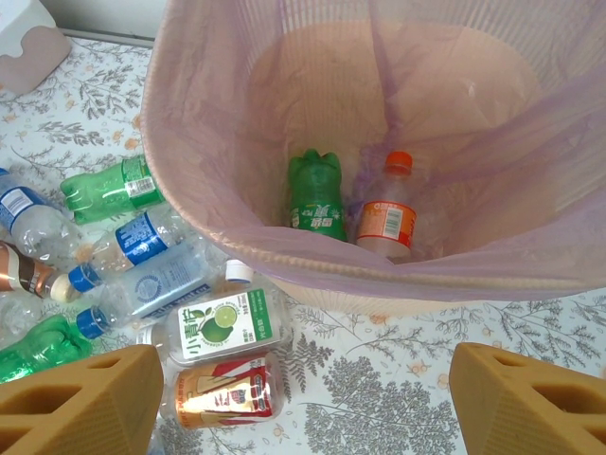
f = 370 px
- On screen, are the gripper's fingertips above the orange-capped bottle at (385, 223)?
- no
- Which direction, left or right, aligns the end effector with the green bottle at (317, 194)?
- right
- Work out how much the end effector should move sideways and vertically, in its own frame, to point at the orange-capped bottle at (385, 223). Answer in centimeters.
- right 8.3 centimeters; down 9.3 centimeters
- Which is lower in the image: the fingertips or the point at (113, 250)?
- the fingertips
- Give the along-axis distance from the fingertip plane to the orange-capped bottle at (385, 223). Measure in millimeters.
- about 273 millimeters
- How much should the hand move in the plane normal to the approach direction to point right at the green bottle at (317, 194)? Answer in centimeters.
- right 1.4 centimeters; down 7.5 centimeters
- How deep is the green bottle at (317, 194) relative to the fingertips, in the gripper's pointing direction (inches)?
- about 12.1 inches
